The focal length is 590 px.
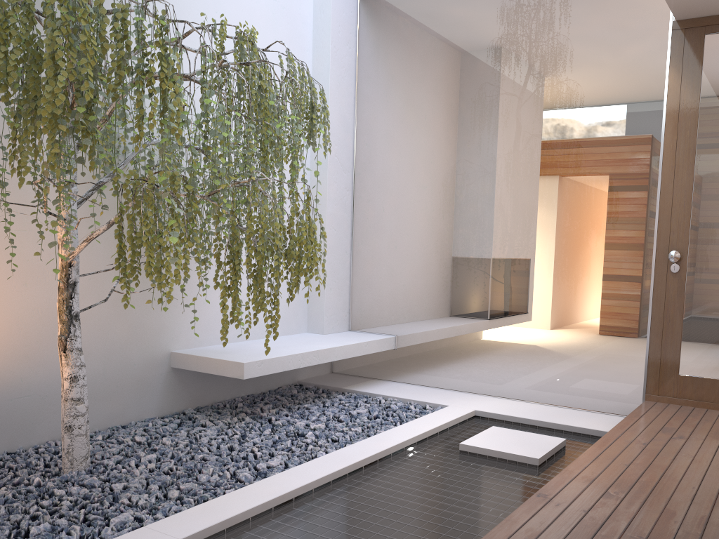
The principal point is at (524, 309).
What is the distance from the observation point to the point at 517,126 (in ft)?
14.0

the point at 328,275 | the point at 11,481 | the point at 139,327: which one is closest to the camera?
the point at 11,481

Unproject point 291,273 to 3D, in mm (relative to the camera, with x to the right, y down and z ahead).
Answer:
(-1165, -179, 2930)

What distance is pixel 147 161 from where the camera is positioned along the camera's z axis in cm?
339

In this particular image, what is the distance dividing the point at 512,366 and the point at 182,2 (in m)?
3.23

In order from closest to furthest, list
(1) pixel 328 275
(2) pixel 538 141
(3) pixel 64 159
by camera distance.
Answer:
(3) pixel 64 159 → (2) pixel 538 141 → (1) pixel 328 275

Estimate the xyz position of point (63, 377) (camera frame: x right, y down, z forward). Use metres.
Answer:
(-2.19, 0.33, 2.80)

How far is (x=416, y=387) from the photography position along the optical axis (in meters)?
4.73

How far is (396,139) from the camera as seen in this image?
4740mm

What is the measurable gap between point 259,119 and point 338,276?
2.10m

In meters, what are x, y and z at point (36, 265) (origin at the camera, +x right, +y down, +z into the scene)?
(-2.60, -0.23, 3.13)

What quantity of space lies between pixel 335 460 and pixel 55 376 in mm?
1689

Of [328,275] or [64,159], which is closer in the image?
[64,159]

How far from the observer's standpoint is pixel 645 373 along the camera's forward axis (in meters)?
3.97

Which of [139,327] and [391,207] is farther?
[391,207]

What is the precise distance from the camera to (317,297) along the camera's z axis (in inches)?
190

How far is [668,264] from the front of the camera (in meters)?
3.87

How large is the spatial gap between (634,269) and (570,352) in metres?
0.74

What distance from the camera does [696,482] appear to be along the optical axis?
2541 mm

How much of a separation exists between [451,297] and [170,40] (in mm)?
2722

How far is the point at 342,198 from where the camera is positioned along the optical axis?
4.86 meters

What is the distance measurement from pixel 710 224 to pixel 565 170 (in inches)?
42.2

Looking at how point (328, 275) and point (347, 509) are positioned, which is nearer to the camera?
point (347, 509)
